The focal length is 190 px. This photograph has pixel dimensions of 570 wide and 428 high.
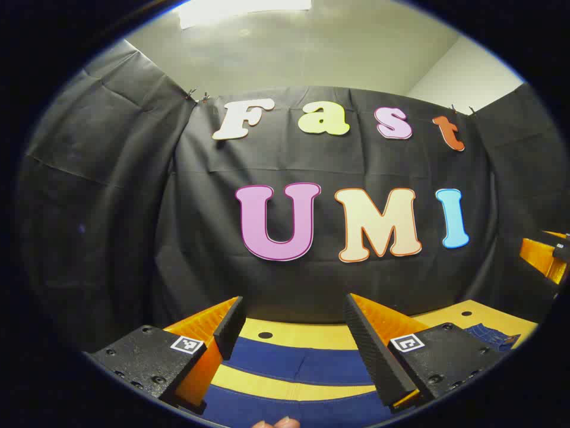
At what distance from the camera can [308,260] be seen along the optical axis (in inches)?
13.94

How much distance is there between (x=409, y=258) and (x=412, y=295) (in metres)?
0.102

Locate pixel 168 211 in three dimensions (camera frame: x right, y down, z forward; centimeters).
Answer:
(-30.3, -0.8, 42.7)

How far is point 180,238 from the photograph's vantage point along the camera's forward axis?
0.410 m

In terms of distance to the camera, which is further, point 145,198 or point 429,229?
point 145,198

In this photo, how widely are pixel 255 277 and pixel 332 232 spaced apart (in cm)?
19.0

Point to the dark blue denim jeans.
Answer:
(295,362)

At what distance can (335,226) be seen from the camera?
347 millimetres

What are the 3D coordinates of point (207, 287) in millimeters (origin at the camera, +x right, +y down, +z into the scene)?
(-186, 196, 394)

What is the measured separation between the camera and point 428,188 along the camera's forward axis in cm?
33.5

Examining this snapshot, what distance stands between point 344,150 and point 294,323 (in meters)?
0.446

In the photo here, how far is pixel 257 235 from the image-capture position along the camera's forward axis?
1.237 ft

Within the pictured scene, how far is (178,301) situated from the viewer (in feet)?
1.322

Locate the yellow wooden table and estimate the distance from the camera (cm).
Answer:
(295, 336), 30.9 cm

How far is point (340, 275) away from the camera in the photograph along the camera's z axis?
0.341 meters

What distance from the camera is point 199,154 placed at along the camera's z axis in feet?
1.411

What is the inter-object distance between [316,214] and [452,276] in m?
0.372
